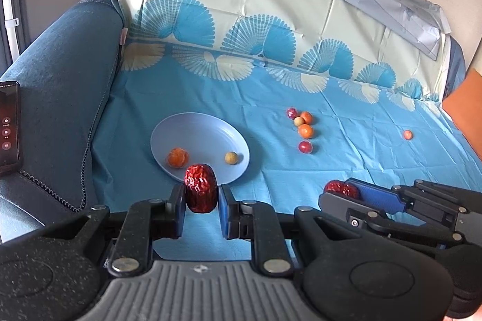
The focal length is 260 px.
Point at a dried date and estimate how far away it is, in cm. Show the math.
Position in the image: (199, 187)
Opposite edges: (198, 163), (203, 213)
Size in the image = √((203 − 198)² + (213 − 163)²) = 50 px
True size ≈ 2.9 cm
Distance from the camera = focal length × true size ÷ size in the image = 260 × 2.9 ÷ 50 = 15.1 cm
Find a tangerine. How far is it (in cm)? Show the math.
Position in the image: (178, 157)
Opposite edges: (173, 168), (182, 149)
Size in the image = √((182 − 173)² + (168 − 149)²) = 21 px
True size ≈ 3.9 cm
Distance from the camera = focal length × true size ÷ size in the image = 260 × 3.9 ÷ 21 = 48.3 cm
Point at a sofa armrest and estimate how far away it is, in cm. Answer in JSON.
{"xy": [64, 90], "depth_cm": 37.7}
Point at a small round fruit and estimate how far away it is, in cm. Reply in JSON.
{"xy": [231, 157], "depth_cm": 51.2}
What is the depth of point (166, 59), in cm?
79.8
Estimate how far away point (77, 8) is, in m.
0.621
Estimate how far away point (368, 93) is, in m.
0.903
